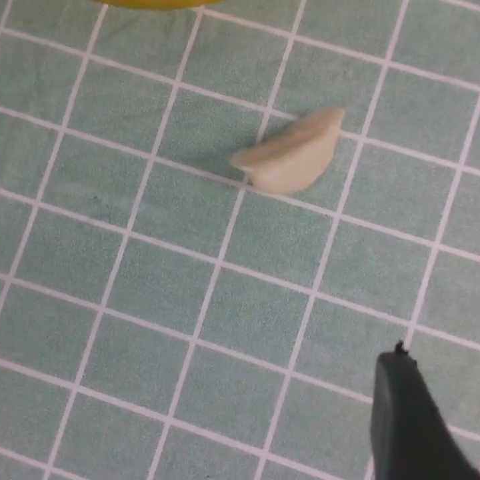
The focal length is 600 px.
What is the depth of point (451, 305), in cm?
28.8
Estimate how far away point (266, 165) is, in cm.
27.1
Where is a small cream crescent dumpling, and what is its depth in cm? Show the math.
Pixel: (284, 164)
Endpoints: (284, 132), (312, 183)
Apparent span = √((312 - 284)² + (183 - 132)²) = 58 px
Real span ≈ 2.8 cm
Distance from the camera = focal length × real span / apparent span = 600 × 2.8 / 58 = 29.0 cm
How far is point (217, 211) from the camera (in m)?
0.301
